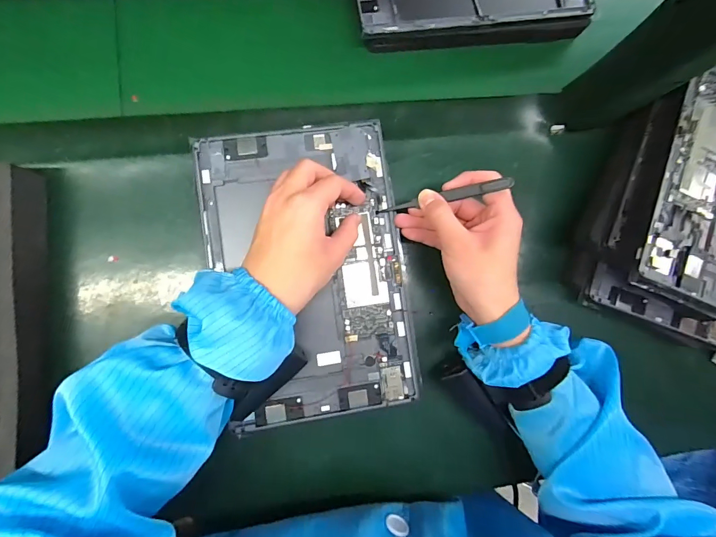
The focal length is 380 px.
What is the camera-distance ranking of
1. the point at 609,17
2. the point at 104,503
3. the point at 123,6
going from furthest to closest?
the point at 609,17, the point at 123,6, the point at 104,503

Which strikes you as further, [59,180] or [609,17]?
[609,17]

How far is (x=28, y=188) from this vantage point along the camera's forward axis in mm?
311

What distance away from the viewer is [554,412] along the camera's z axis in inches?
12.01

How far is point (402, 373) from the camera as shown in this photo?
0.345 meters

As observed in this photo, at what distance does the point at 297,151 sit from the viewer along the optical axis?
33.4 centimetres

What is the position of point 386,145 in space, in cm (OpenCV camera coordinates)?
(2.9, -12.5, 37.2)

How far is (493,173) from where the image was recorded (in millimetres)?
314

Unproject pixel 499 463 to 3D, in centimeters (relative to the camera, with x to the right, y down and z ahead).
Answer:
(13.6, 18.6, 37.6)

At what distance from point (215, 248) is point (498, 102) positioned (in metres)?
0.315

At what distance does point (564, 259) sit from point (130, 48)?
1.561ft

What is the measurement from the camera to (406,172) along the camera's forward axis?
377 millimetres

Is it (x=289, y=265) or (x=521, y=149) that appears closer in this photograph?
(x=289, y=265)

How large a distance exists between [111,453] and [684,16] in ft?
1.515

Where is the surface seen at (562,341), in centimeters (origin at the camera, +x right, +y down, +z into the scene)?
(16.0, 5.6, 29.8)

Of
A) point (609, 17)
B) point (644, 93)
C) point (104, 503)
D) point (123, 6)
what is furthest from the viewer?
point (609, 17)

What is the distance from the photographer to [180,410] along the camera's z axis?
24.3 centimetres

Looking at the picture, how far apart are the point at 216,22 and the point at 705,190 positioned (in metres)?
0.469

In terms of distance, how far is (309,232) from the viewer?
264 millimetres

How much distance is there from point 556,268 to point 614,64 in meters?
0.189

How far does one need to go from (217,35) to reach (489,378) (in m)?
0.407

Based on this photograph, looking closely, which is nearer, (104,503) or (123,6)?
(104,503)

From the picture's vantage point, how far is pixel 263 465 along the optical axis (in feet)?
1.231
